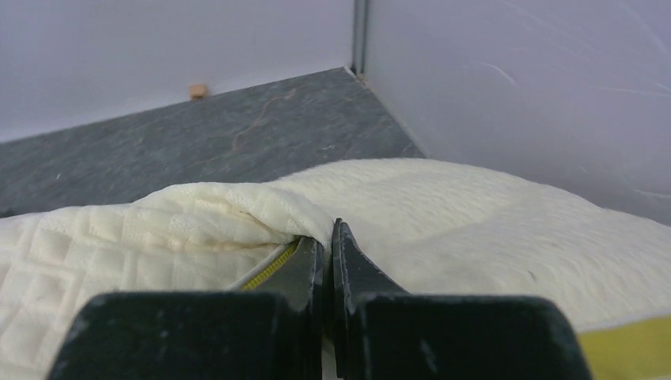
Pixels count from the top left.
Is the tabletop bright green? No, it's dark grey.
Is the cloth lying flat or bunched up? The cloth is bunched up, with a raised fold in the middle.
the depth at pixel (x=34, y=161)? (in cm) 54.4 cm
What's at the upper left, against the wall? A small tan block
Guess how far pixel (x=317, y=122) is from the lens. (in cm) 60.5 cm
Between the quilted cloth located at (x=221, y=218) and pixel (x=128, y=45), which is nearer the lens? the quilted cloth located at (x=221, y=218)
